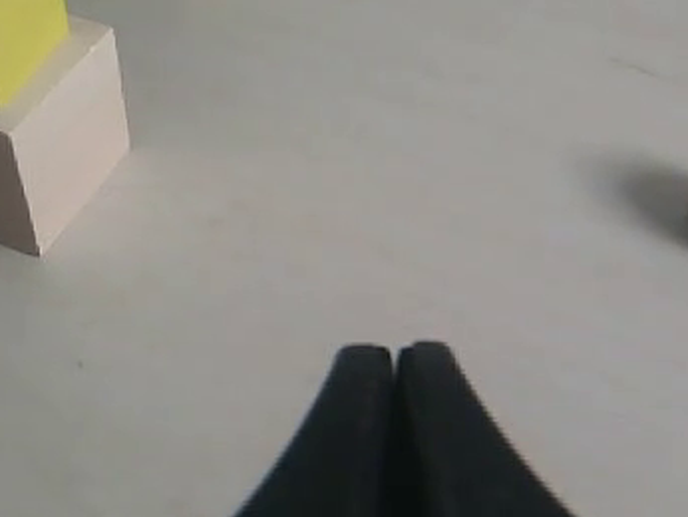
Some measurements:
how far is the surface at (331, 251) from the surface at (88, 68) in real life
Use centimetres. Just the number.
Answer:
14.2
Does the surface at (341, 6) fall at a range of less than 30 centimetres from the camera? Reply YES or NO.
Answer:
NO.
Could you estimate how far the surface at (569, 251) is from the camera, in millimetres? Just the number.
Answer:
484
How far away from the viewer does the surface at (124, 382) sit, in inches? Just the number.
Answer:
16.8
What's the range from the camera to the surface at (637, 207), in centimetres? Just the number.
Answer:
50.5
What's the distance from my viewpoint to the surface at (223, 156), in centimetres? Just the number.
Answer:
51.7
